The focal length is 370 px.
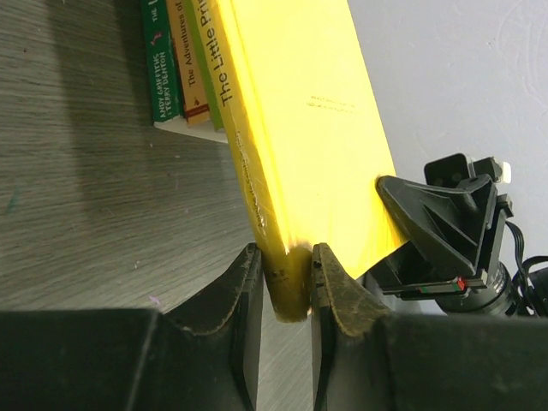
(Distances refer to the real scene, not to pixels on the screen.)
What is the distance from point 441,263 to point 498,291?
0.081 metres

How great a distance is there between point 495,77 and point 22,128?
57.2 centimetres

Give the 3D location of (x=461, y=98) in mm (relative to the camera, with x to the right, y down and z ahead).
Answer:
(280, -160, 536)

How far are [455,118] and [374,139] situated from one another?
0.387 m

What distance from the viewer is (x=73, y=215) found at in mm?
176

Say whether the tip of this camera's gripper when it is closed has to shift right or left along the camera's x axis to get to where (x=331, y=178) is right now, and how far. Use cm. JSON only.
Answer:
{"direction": "right", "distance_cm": 2.3}

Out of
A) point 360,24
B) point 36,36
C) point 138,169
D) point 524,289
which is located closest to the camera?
point 36,36

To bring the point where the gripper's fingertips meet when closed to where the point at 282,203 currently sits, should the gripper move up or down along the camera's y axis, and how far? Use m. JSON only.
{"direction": "up", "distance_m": 0.020}

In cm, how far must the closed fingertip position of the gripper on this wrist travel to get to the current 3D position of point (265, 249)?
2.2

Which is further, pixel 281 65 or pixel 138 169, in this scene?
pixel 138 169

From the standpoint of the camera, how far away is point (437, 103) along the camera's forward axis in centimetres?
55.3

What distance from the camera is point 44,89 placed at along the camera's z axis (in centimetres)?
17.4

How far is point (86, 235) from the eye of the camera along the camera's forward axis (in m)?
0.180

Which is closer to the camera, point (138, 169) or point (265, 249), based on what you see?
point (265, 249)

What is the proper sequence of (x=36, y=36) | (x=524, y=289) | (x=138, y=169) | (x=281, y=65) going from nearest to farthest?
(x=281, y=65) → (x=36, y=36) → (x=138, y=169) → (x=524, y=289)

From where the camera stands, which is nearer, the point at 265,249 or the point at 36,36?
the point at 265,249

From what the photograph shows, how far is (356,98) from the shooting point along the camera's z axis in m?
0.219

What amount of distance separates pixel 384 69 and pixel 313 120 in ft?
1.570

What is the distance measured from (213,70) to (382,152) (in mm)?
141

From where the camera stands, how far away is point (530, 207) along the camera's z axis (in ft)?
1.682

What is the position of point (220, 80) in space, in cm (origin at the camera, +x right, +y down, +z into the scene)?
(-1.9, -4.4, 13.2)

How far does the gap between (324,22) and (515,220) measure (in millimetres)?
469

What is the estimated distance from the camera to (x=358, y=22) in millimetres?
593

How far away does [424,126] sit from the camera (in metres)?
0.565

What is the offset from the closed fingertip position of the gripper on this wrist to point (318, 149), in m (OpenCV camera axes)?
(0.016, -0.044, 0.015)

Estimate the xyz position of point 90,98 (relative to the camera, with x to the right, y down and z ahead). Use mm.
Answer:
(-94, -55, 194)

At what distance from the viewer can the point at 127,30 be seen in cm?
22.2
